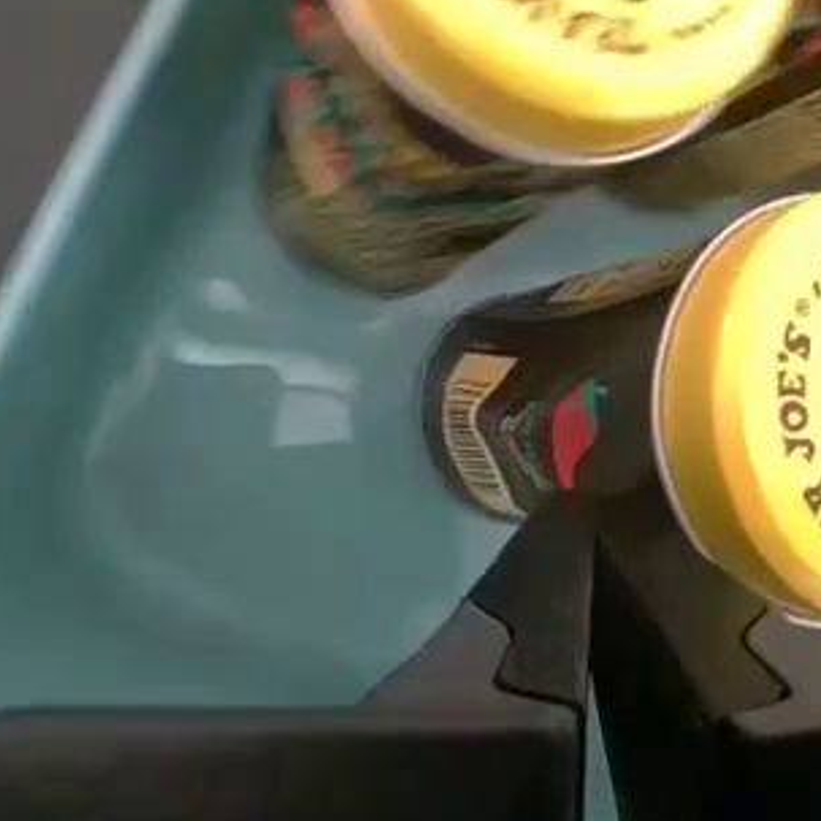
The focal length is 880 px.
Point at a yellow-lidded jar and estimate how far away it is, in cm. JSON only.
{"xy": [564, 6], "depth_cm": 7.8}
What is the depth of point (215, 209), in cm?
17.0
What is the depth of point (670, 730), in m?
0.070
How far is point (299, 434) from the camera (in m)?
0.174
